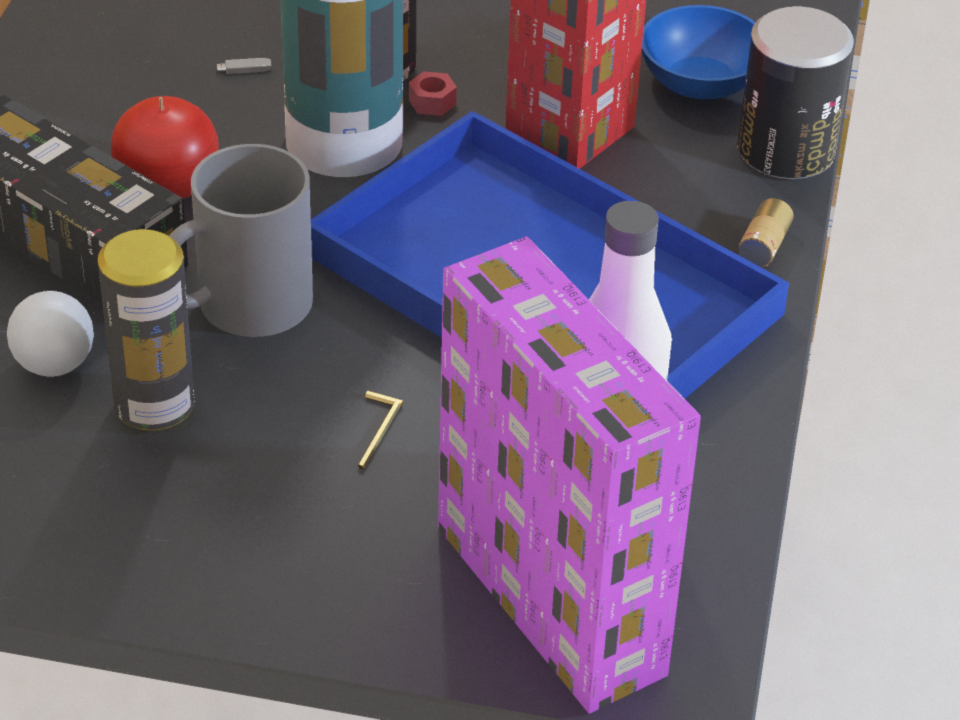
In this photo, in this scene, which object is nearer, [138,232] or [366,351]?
[138,232]

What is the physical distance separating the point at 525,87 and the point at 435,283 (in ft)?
0.61

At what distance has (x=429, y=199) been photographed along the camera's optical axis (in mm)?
1716

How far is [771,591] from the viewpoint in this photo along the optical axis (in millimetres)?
1449

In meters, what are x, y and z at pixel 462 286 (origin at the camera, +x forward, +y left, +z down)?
(1.320, 0.010, -0.041)

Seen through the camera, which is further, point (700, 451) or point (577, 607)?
point (700, 451)

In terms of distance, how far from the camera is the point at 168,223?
161.8 cm

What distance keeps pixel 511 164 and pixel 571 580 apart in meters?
0.50

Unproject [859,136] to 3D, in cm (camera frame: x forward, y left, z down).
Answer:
(332.8, -54.0, -31.8)

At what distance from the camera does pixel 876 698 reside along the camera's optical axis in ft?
8.47

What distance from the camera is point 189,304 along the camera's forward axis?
158.7 centimetres

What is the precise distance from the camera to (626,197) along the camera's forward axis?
66.23 inches

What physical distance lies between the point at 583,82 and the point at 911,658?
1.15 meters

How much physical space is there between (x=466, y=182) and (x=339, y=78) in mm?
127

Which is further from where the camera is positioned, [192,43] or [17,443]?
[192,43]

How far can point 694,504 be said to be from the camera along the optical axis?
4.925 ft

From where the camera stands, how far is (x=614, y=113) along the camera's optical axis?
5.759 feet
